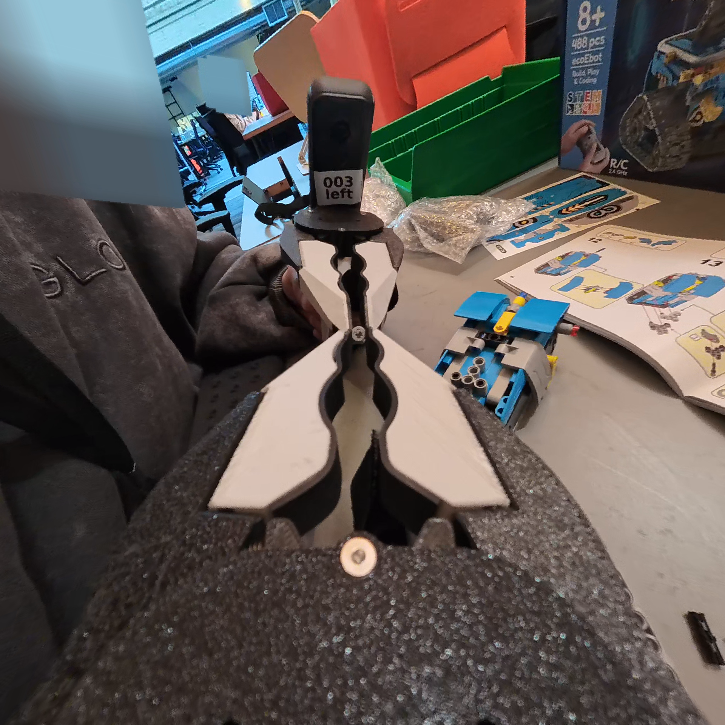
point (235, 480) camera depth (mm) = 68
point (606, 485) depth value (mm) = 171
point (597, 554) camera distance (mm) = 55
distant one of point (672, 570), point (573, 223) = point (573, 223)
